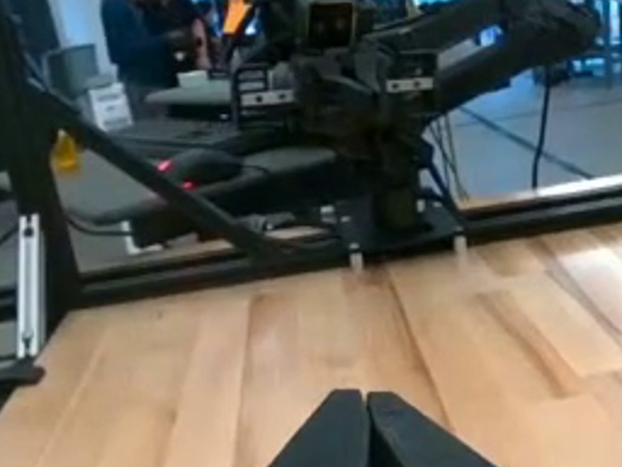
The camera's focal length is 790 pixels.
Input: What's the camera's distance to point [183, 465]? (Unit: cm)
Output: 49.0 centimeters
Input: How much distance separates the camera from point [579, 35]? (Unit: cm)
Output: 85.1 centimeters
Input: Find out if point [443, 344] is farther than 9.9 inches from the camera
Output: yes
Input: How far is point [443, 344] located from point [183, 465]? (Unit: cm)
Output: 22.6 centimeters
